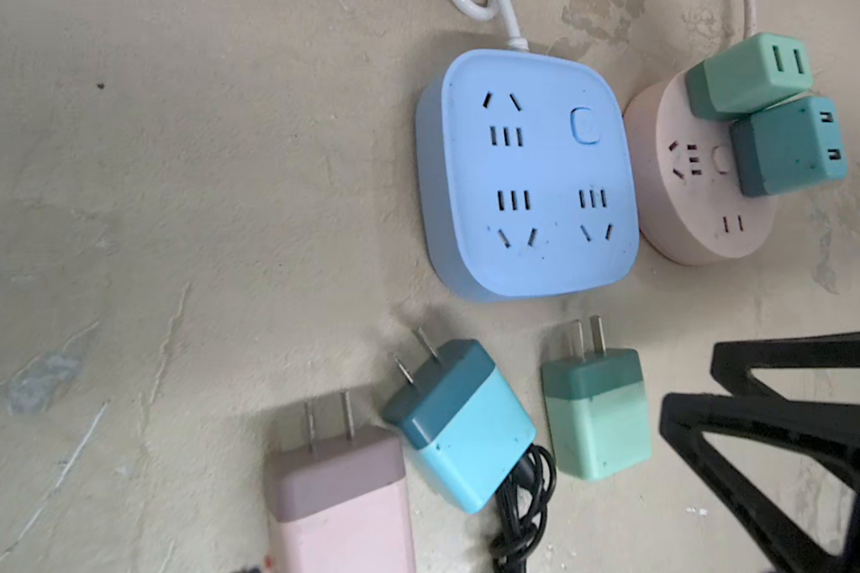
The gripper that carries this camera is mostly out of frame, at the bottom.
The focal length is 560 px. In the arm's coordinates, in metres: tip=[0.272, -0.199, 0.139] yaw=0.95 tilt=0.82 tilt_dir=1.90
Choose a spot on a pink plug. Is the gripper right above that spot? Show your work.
Pink plug: pixel (337, 532)
Going straight down, the gripper lands at: (313, 425)
Error right in the image ≈ 0.001 m
Error up in the image ≈ -0.026 m
Image right, in the arm's axes = (cos(yaw), sin(yaw)) = (cos(0.95), sin(0.95)) = (0.582, 0.813)
Image up, in the arm's axes = (-sin(yaw), cos(yaw)) = (-0.813, 0.582)
Move = error right × image right + error up × image up = 0.001 × (0.582, 0.813) + (-0.026) × (-0.813, 0.582) = (0.022, -0.014) m
Target = tip + move = (0.272, -0.199) + (0.022, -0.014) = (0.294, -0.213) m
Length of the move = √(0.022² + (-0.014)²) = 0.026 m
Lined up (within 0.02 m)? 0.026 ≥ 0.02, so no
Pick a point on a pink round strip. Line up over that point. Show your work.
Pink round strip: pixel (704, 200)
Going straight down, the gripper lands at: (313, 425)
Error right in the image ≈ 0.186 m
Error up in the image ≈ 0.091 m
Image right, in the arm's axes = (cos(yaw), sin(yaw)) = (cos(0.95), sin(0.95)) = (0.582, 0.813)
Image up, in the arm's axes = (-sin(yaw), cos(yaw)) = (-0.813, 0.582)
Move = error right × image right + error up × image up = 0.186 × (0.582, 0.813) + 0.091 × (-0.813, 0.582) = (0.034, 0.204) m
Target = tip + move = (0.272, -0.199) + (0.034, 0.204) = (0.306, 0.005) m
Length of the move = √(0.034² + 0.204²) = 0.207 m
Lined up before the move (within 0.02 m)? 0.207 ≥ 0.02, so no
